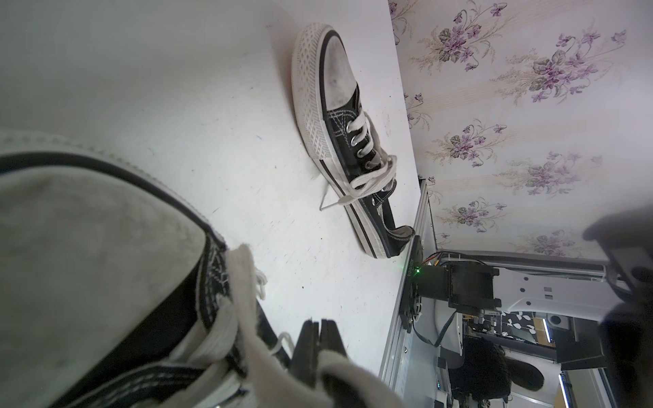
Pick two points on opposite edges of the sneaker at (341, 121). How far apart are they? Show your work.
True size ≈ 23.4 cm
Endpoints: (315, 23), (378, 257)
Size in pixels = √((378 − 315)² + (257 − 23)²) = 242 px
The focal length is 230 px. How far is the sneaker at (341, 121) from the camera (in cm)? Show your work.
Distance from the camera = focal length × true size ÷ size in pixels = 230 × 23.4 ÷ 242 = 22.2 cm
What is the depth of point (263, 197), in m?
0.16
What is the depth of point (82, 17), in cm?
8.6
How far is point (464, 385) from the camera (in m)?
0.08
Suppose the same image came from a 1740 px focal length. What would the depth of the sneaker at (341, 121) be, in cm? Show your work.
Distance from the camera = focal length × true size ÷ size in pixels = 1740 × 23.4 ÷ 242 = 168.2 cm
